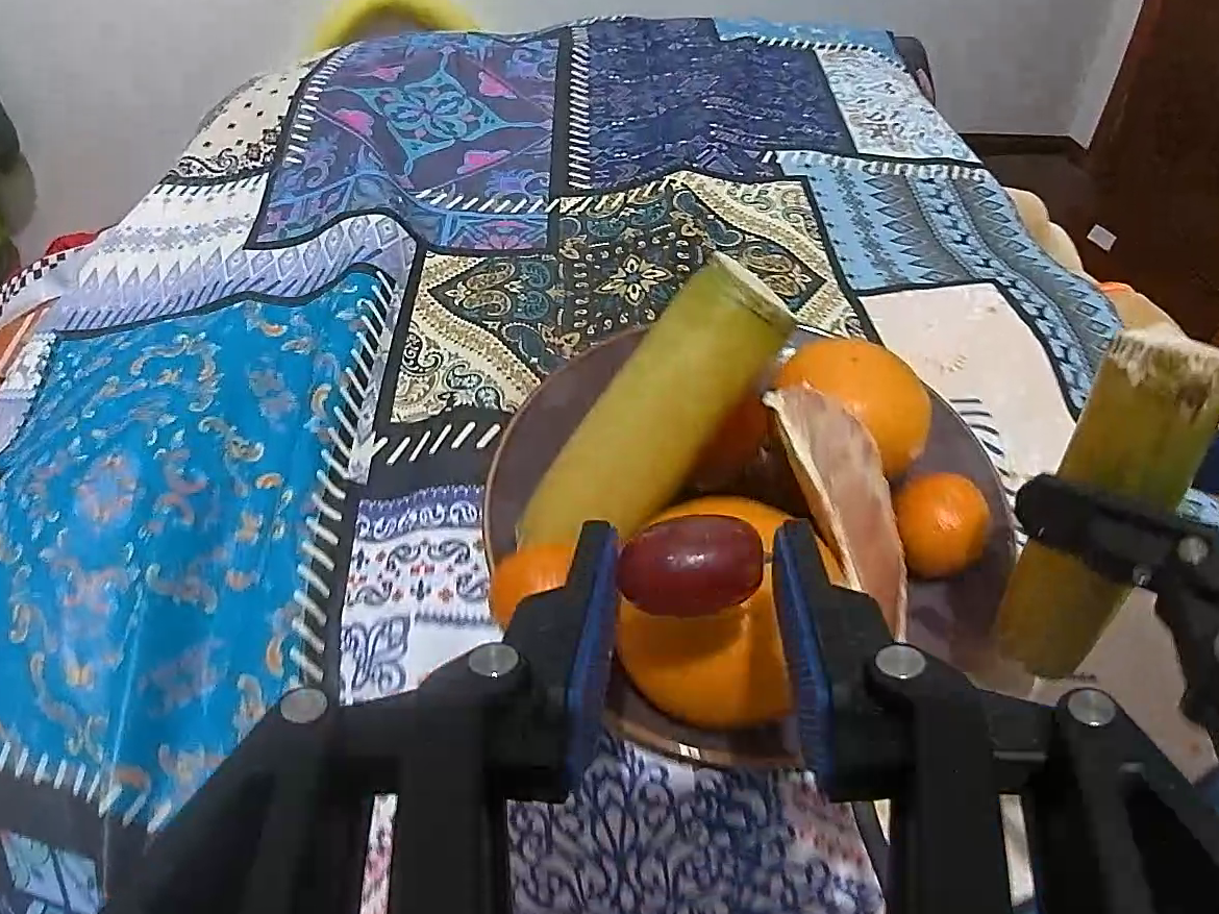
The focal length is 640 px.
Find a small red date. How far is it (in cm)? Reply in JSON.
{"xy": [696, 563], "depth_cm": 11.2}
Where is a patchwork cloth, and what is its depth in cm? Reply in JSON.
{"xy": [216, 493], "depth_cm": 19.4}
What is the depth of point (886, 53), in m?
0.528
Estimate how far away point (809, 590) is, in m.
0.095
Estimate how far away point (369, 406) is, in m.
0.243
